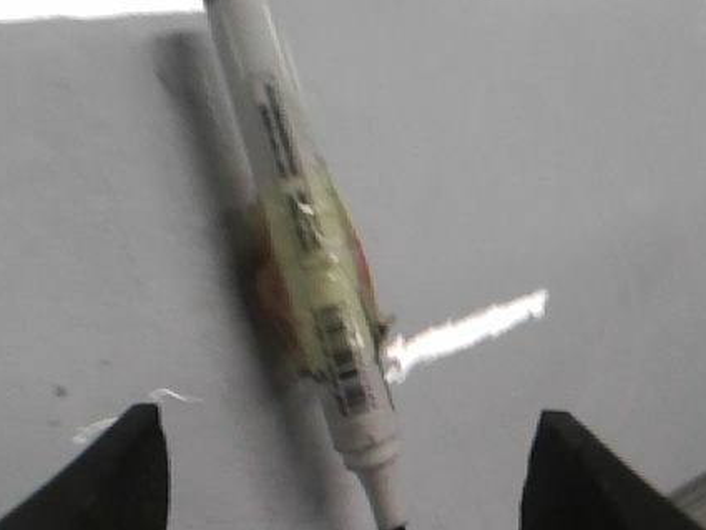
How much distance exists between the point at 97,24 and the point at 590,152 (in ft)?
0.50

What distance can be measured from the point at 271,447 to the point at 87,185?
0.227ft

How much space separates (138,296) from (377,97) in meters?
0.08

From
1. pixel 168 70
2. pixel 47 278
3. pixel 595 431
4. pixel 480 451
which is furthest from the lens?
pixel 595 431

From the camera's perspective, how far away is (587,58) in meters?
0.26

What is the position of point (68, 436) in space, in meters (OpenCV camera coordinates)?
(-0.055, 0.033, 0.162)

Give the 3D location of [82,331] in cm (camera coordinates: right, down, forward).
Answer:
(-5.5, 1.3, 16.6)

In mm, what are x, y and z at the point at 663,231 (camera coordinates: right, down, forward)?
(100, -11, 265)

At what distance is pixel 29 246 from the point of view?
16.4cm

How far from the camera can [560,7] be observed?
0.26m

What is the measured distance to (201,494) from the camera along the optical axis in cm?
17.3

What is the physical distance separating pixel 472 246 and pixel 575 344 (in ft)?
0.14

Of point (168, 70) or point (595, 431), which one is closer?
point (168, 70)

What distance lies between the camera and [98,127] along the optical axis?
0.17m

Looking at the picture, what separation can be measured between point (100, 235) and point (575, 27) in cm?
16.9

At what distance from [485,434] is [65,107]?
129mm

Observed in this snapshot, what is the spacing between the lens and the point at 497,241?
0.23 m

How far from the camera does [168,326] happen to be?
0.17 meters

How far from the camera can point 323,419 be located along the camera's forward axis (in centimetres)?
19.1

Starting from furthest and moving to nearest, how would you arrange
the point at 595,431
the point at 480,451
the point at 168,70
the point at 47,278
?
1. the point at 595,431
2. the point at 480,451
3. the point at 168,70
4. the point at 47,278

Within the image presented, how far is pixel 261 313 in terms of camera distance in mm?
187

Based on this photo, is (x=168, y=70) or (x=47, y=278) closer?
(x=47, y=278)

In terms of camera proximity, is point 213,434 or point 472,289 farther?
point 472,289
